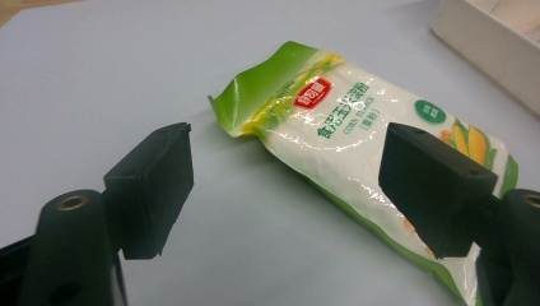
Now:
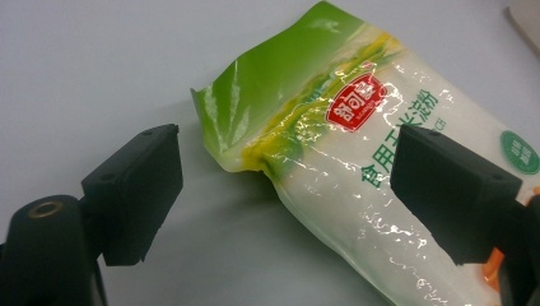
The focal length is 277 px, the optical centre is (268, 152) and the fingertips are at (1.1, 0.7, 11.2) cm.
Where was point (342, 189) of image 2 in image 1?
[306, 141]
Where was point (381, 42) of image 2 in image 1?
[329, 59]
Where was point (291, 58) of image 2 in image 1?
[268, 74]
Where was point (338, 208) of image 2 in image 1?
[304, 152]
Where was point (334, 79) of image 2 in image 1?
[297, 83]
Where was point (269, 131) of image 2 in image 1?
[258, 114]
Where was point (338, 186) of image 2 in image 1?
[303, 140]
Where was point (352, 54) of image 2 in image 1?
[309, 68]
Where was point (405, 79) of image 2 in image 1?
[345, 77]
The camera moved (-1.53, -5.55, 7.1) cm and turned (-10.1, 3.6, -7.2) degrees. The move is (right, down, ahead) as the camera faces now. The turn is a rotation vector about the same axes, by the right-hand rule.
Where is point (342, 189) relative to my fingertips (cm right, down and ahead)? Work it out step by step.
In image 1: (306, 141)
Lens distortion: small
With the camera's turn undone = (306, 141) rotated by (10.1, -3.6, 7.2) degrees = (293, 95)
Disparity in y = 95 - 189 = -94 px
Pixels from centre = 95 - 152 = -57 px
Depth = (focal length * move down - pixels from centre * move ahead) / disparity = (277 * (-5.55) - (-57) * 7.1) / (-94) = (-1537.35 - (-404.7)) / (-94) = -1132.65 / (-94) = 12.0 cm
Right of the camera = (x - centre x) * depth / focal length = (342 - 268) * 12.0 / 277 = 3.2 cm
Down from the camera = (y - centre y) * depth / focal length = (189 - 152) * 12.0 / 277 = 1.6 cm
From the fingertips = (right, down, depth) - fingertips = (3.2, 1.6, 12.0) - (1.1, 0.7, 11.2) = (2.1, 0.9, 0.8) cm
If I closed now, would that point be between the fingertips? maybe
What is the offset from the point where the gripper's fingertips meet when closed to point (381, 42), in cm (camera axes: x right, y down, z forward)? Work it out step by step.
In image 1: (329, 59)
Lens distortion: small
With the camera's turn undone = (329, 59) rotated by (10.1, -3.6, 7.2) degrees = (330, 11)
Disparity in x = 330 - 381 = -51 px
Pixels from centre = 330 - 268 = 62 px
Depth = (focal length * move right - pixels from centre * move ahead) / disparity = (277 * (-1.53) - 62 * 7.1) / (-51) = (-423.81 - 440.2) / (-51) = -864.01 / (-51) = 16.9 cm
Right of the camera = (x - centre x) * depth / focal length = (381 - 268) * 16.9 / 277 = 6.9 cm
Down from the camera = (y - centre y) * depth / focal length = (42 - 152) * 16.9 / 277 = -6.7 cm
From the fingertips = (right, down, depth) - fingertips = (6.9, -6.7, 16.9) - (1.1, 0.7, 11.2) = (5.8, -7.4, 5.7) cm
If I closed now, would that point be between the fingertips? no
